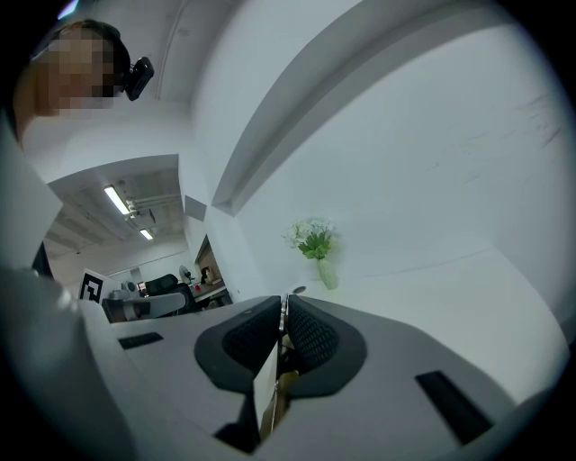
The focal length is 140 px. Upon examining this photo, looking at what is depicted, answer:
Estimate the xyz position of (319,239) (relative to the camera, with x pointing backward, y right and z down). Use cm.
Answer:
(-45.4, 11.0, 3.3)

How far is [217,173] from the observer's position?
806mm

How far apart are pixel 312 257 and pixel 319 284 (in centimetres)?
18.7

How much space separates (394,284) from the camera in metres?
0.325

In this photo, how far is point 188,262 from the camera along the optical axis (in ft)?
15.720

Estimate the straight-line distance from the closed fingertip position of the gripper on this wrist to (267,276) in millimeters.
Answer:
930

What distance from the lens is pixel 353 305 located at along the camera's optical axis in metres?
0.337

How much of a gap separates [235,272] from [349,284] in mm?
873

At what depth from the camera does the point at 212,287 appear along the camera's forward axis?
65.42 inches

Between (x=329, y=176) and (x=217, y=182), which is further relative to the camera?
(x=217, y=182)

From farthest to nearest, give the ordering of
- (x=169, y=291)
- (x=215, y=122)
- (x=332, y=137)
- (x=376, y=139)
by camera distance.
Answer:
(x=169, y=291)
(x=215, y=122)
(x=332, y=137)
(x=376, y=139)

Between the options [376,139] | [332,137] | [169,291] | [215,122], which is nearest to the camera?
[376,139]

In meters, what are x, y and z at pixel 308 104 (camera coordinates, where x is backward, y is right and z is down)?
(-0.431, 0.082, -0.499)

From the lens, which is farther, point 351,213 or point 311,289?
point 311,289

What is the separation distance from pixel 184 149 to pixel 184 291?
4.919 ft

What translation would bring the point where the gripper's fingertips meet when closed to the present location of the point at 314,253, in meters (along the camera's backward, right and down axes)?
(-0.357, 0.100, 0.031)

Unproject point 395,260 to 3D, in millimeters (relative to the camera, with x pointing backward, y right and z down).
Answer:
(-367, 348, 102)

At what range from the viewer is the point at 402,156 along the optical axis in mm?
285

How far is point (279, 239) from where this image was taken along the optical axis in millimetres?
764

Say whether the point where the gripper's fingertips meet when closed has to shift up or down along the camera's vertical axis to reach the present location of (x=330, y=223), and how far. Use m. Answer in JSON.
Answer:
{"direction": "up", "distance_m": 0.071}

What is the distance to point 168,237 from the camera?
4.587 meters

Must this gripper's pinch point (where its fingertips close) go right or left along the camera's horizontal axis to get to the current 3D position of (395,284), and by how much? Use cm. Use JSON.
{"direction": "right", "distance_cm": 32.1}

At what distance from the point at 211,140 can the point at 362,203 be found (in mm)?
1037

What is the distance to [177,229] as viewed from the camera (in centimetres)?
454.3

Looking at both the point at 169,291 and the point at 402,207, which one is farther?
the point at 169,291

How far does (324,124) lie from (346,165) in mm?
178

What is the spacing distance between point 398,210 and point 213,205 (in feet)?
4.019
